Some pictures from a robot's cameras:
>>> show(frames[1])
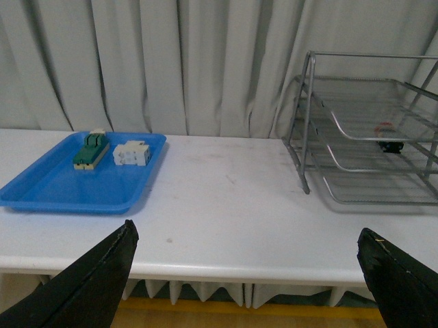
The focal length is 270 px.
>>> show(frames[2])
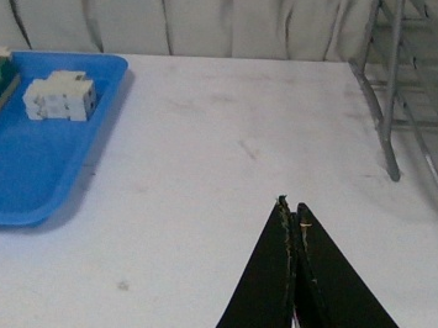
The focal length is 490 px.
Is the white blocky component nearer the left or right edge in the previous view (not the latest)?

left

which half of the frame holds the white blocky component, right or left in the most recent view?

left

